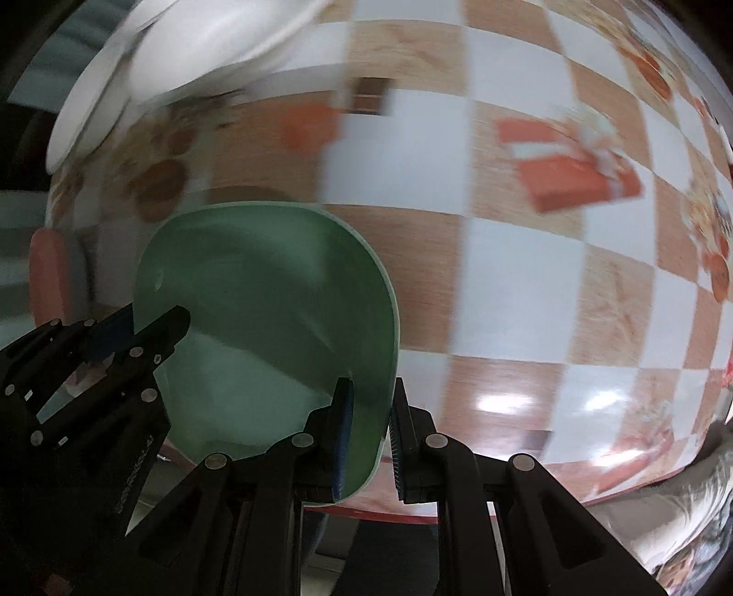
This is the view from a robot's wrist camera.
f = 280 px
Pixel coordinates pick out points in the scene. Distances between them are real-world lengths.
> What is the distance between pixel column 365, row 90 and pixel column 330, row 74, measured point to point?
29 millimeters
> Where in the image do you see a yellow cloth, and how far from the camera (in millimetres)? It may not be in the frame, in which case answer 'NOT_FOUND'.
NOT_FOUND
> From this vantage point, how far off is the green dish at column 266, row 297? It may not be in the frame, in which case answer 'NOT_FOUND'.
137 millimeters
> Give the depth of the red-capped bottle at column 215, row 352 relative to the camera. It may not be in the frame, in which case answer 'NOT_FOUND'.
NOT_FOUND
